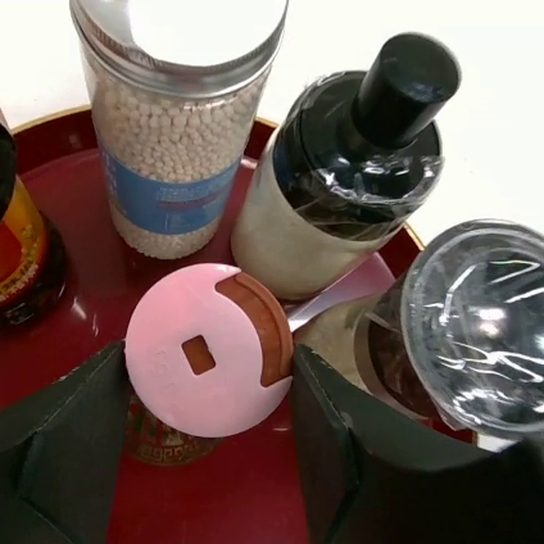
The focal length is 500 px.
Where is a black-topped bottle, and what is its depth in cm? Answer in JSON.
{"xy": [361, 152], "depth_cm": 16.2}
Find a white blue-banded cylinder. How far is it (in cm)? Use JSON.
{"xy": [176, 139], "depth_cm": 15.3}
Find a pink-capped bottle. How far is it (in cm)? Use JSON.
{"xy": [208, 350], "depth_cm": 13.4}
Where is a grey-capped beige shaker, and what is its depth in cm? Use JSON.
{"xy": [492, 325], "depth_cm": 13.4}
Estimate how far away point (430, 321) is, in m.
0.134
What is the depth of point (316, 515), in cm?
10.8
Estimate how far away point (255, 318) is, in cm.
13.7
